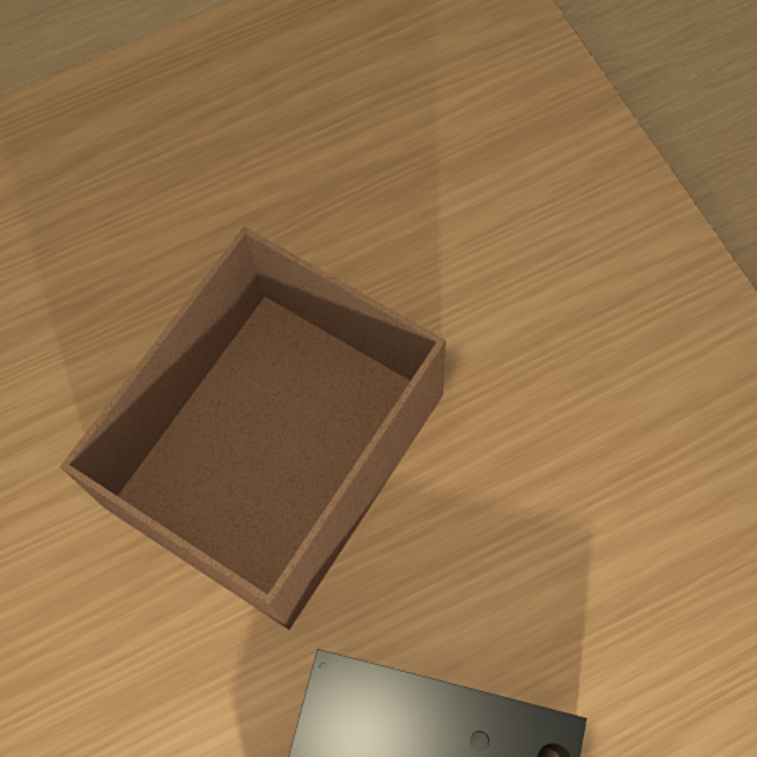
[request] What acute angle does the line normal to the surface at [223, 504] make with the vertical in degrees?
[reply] Approx. 0°.
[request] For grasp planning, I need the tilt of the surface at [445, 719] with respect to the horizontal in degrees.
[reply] Approx. 0°.
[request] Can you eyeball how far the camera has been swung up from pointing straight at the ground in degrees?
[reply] Approx. 21°.
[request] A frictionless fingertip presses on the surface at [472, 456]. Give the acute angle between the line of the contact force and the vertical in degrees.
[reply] Approx. 0°.
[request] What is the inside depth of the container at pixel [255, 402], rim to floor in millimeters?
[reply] Approx. 114 mm.
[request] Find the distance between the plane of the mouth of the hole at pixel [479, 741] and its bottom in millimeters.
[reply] Approx. 10 mm.
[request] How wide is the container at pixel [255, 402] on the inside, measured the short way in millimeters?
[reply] Approx. 176 mm.
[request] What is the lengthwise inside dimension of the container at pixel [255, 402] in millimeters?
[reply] Approx. 222 mm.
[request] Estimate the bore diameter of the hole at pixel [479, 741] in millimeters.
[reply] Approx. 14 mm.
